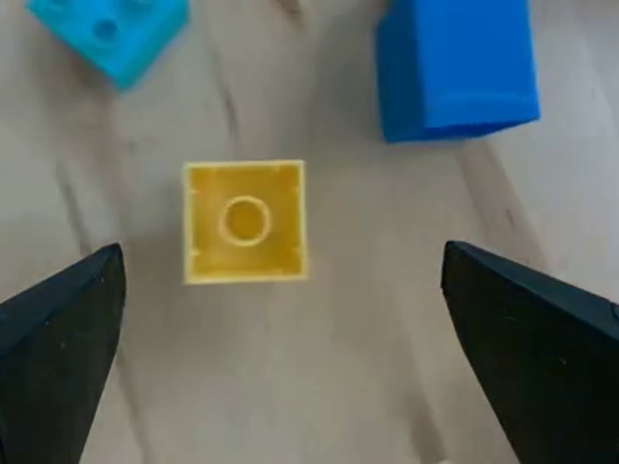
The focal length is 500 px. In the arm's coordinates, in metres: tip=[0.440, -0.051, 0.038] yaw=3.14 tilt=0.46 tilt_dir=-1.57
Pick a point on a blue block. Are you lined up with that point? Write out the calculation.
Blue block: pixel (458, 46)
Going straight down, the gripper lands at: (288, 264)
Gap right in the image ≈ 0.044 m
Gap up in the image ≈ 0.057 m
Image right, in the arm's axes = (cos(yaw), sin(yaw)) = (cos(3.14), sin(3.14)) = (-1.000, 0.002)
Image up, in the arm's axes = (-sin(yaw), cos(yaw)) = (-0.002, -1.000)
Move = gap right × image right + gap up × image up = 0.044 × (-1.000, 0.002) + 0.057 × (-0.002, -1.000) = (-0.044, -0.057) m
Target = tip + move = (0.440, -0.051) + (-0.044, -0.057) = (0.396, -0.108) m
Length of the move = √((-0.044)² + (-0.057)²) = 0.072 m
Lined up (within 0.02 m)? 0.072 ≥ 0.02, so no
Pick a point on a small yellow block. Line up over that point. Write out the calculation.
Small yellow block: pixel (246, 223)
Going straight down, the gripper lands at: (288, 264)
Gap right in the image ≈ -0.011 m
Gap up in the image ≈ 0.011 m
Image right, in the arm's axes = (cos(yaw), sin(yaw)) = (cos(3.14), sin(3.14)) = (-1.000, 0.002)
Image up, in the arm's axes = (-sin(yaw), cos(yaw)) = (-0.002, -1.000)
Move = gap right × image right + gap up × image up = -0.011 × (-1.000, 0.002) + 0.011 × (-0.002, -1.000) = (0.011, -0.011) m
Target = tip + move = (0.440, -0.051) + (0.011, -0.011) = (0.451, -0.062) m
Length of the move = √(0.011² + (-0.011)²) = 0.016 m
Lined up before moving (within 0.02 m)? 0.016 < 0.02, so yes
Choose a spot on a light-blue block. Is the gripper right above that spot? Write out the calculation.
Light-blue block: pixel (109, 0)
Going straight down, the gripper lands at: (288, 264)
Gap right in the image ≈ -0.049 m
Gap up in the image ≈ 0.073 m
Image right, in the arm's axes = (cos(yaw), sin(yaw)) = (cos(3.14), sin(3.14)) = (-1.000, 0.002)
Image up, in the arm's axes = (-sin(yaw), cos(yaw)) = (-0.002, -1.000)
Move = gap right × image right + gap up × image up = -0.049 × (-1.000, 0.002) + 0.073 × (-0.002, -1.000) = (0.049, -0.073) m
Target = tip + move = (0.440, -0.051) + (0.049, -0.073) = (0.489, -0.124) m
Length of the move = √(0.049² + (-0.073)²) = 0.088 m
Lined up (within 0.02 m)? 0.088 ≥ 0.02, so no
